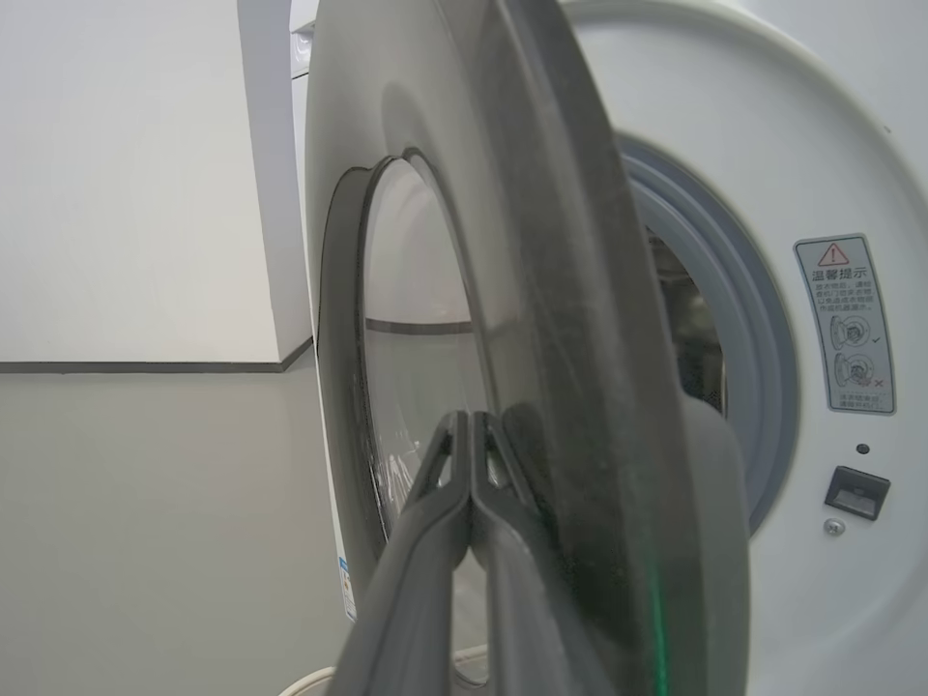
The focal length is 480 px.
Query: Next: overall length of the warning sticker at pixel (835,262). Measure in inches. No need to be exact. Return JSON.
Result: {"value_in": 3}
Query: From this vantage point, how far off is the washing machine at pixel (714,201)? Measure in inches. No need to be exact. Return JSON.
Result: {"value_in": 8}
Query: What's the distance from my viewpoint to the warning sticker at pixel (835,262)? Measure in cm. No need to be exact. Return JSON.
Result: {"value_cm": 19}
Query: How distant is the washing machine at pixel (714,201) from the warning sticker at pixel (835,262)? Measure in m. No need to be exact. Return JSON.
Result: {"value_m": 0.05}
